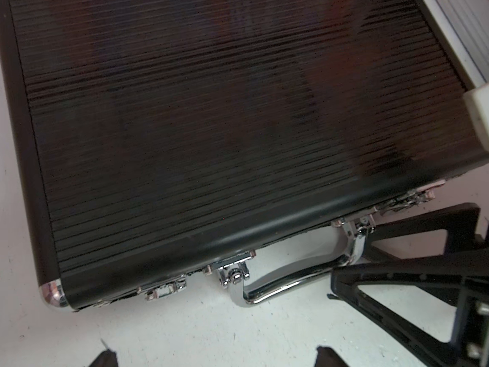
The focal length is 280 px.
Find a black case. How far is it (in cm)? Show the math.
Location: (231, 99)
Endpoints: (15, 145), (457, 69)
Size in pixels = sqrt((457 - 15)^2 + (145 - 69)^2) = 448 px
Actual size ≈ 28.9 cm
Distance from the camera = focal length * actual size / size in pixels = 280 * 28.9 / 448 = 18.1 cm
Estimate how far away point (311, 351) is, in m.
0.204
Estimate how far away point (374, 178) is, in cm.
17.2
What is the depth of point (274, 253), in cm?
21.9
